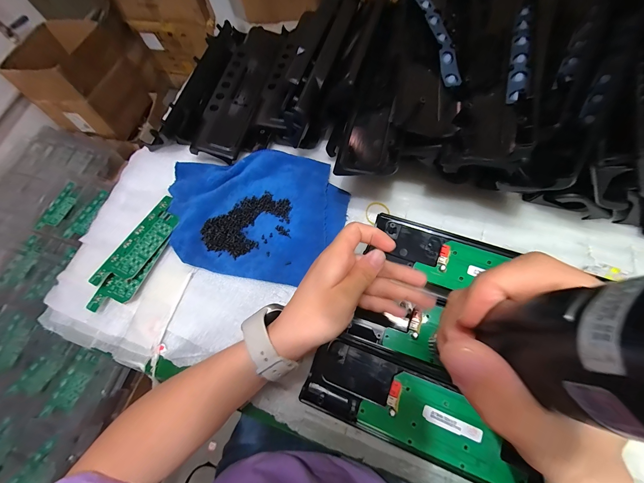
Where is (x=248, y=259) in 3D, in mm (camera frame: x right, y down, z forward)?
(-87, 21, 331)

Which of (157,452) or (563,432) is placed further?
(157,452)

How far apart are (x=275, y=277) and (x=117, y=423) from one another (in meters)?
0.200

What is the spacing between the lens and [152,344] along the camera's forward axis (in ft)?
1.026

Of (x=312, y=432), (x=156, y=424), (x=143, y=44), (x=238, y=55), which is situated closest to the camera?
(x=156, y=424)

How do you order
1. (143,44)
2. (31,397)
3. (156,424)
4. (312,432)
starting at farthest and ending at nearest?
(143,44), (31,397), (312,432), (156,424)

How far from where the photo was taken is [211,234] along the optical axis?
345mm

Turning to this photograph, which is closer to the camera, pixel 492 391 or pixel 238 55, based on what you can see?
pixel 492 391

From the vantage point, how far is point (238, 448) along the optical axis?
1.386 feet

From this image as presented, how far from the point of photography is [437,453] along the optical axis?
0.779 ft

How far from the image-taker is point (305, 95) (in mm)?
305

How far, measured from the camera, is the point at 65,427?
1.626 ft

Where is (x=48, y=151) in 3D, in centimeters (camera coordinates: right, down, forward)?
(-113.3, -37.4, 115.6)

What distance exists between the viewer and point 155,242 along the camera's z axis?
1.131ft

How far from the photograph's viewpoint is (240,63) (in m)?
0.417

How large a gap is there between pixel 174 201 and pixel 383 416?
1.140 ft

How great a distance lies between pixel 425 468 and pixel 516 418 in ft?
0.687

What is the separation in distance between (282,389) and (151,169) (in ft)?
1.172

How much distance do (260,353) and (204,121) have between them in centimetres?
33.3

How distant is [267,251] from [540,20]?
14.28 inches

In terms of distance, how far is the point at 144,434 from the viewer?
9.53 inches

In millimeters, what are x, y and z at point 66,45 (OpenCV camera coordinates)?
(-971, -743, 1059)

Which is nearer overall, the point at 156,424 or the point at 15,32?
the point at 156,424
